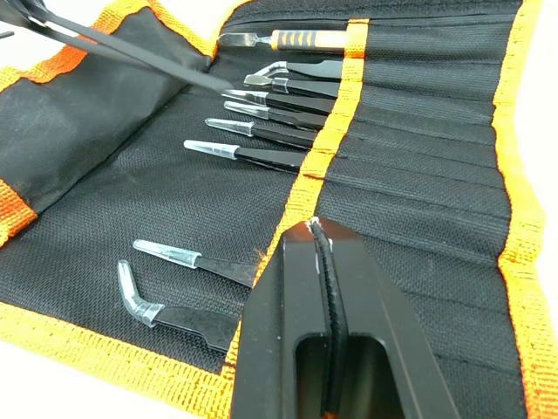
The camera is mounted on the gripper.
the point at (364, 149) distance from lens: 137 mm.
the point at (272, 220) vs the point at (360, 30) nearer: The point at (272, 220).
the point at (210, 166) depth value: 142 mm.
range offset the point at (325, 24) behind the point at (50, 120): 44 mm.
